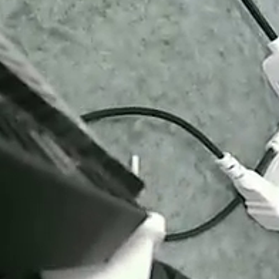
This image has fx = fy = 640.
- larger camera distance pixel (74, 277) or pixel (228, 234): Pixel (228, 234).
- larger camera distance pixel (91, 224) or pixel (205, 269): Pixel (205, 269).
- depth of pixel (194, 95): 37.1 centimetres.
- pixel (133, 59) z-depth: 35.5 centimetres.
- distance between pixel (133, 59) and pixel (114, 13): 2.7 centimetres.
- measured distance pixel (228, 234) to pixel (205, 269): 2.7 centimetres.
